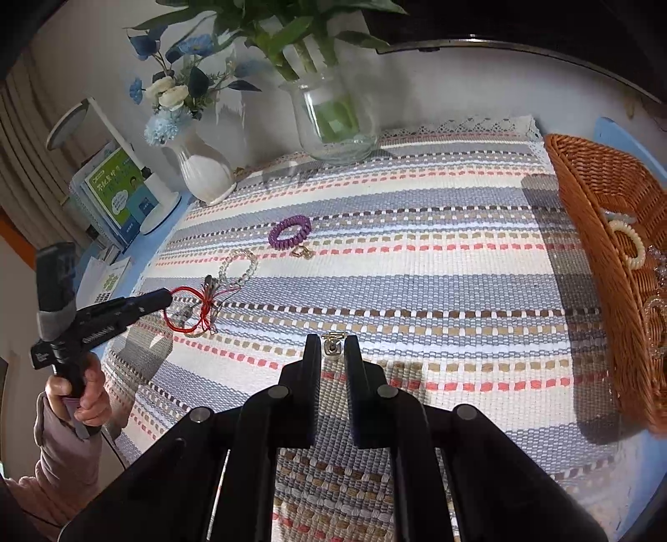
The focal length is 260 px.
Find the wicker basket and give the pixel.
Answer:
(592, 233)

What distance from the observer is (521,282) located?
17.0 cm

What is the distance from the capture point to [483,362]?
149 millimetres

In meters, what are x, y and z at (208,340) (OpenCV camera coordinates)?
(-0.134, 0.069, 0.249)

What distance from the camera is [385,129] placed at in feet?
1.272

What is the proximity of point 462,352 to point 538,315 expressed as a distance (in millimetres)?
71

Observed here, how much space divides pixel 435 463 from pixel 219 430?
6.2cm

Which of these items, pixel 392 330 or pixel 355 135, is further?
pixel 355 135

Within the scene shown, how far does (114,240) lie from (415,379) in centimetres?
84.8

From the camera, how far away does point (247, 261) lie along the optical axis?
1.007ft

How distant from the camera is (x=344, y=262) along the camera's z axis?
9.85 inches

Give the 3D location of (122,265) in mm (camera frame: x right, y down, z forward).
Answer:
(-535, -31, 491)

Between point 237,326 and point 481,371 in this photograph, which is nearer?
point 481,371

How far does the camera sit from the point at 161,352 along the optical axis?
0.869 feet

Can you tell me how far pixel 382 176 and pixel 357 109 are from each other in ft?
0.373

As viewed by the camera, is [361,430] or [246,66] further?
[246,66]

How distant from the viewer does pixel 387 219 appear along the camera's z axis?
0.872ft

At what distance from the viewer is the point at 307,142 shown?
358mm
